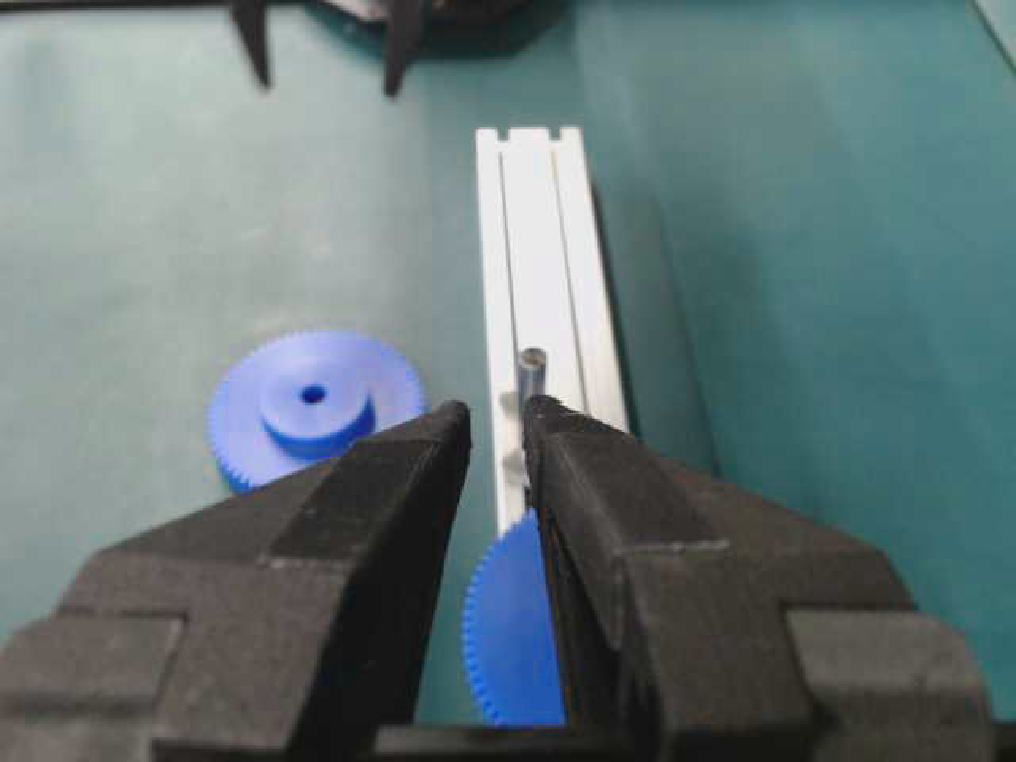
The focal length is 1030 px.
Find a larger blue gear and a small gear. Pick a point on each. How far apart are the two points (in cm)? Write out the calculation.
Larger blue gear: at (315, 389), depth ≈ 47.2 cm
Small gear: at (510, 654), depth ≈ 35.6 cm
Offset in the image plane ≈ 12.8 cm
Depth offset = 47.2 - 35.6 = 11.6 cm
Straight-line distance = √(offset in the image plane² + depth offset²) = √(12.8² + 11.6²) = 17.3 cm
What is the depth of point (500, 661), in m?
0.355
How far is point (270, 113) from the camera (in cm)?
63.3
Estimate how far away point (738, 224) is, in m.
0.570
